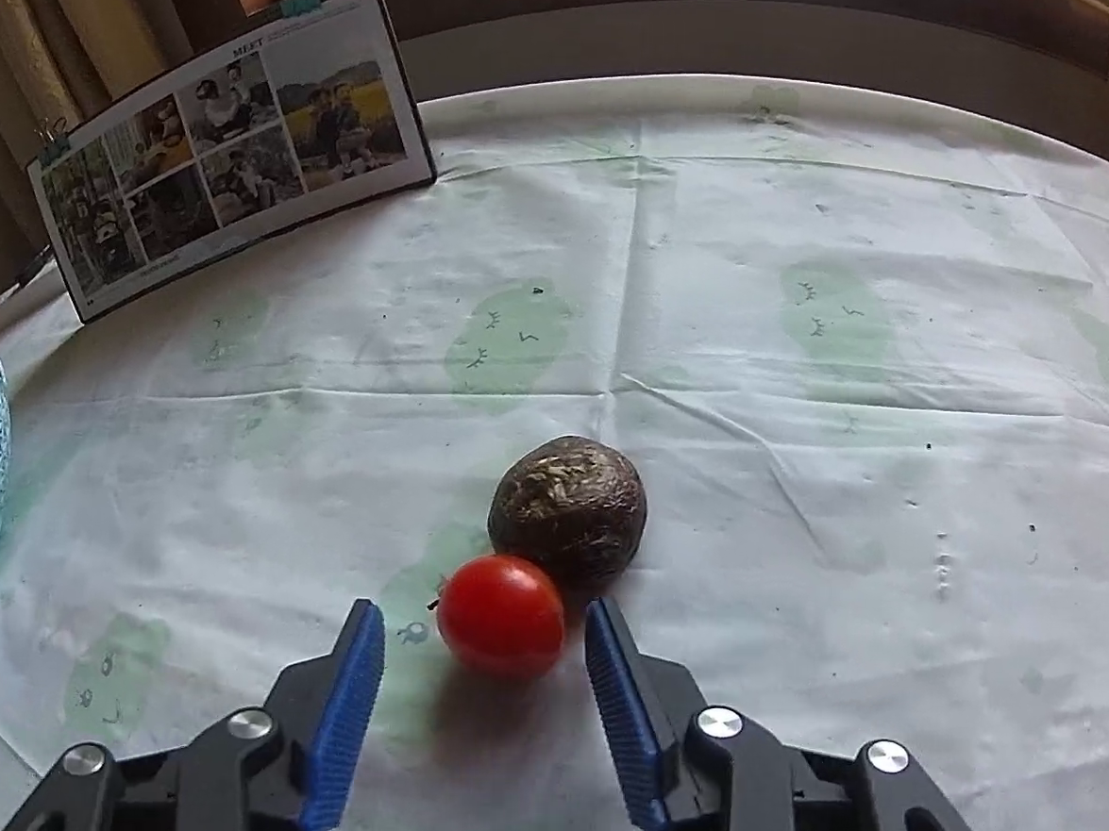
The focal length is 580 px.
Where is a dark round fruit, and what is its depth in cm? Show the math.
Position in the image: (571, 504)
Opposite edges: (507, 472), (637, 546)
Size in pixels = sqrt((637 - 507)^2 + (546 - 472)^2) = 150 px
Physical size: about 3.6 cm
Distance from the camera = focal length * physical size / size in pixels = 580 * 3.6 / 150 = 13.9 cm
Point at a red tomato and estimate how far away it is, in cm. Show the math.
Position in the image: (497, 606)
Opposite edges: (437, 616), (562, 616)
Size in pixels = 562 - 437 = 125 px
Physical size: about 2.7 cm
Distance from the camera = focal length * physical size / size in pixels = 580 * 2.7 / 125 = 12.5 cm
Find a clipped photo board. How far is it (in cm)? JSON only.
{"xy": [293, 121], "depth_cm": 30.4}
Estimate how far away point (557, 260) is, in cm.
23.4
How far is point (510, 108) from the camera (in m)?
0.356
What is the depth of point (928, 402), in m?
0.144
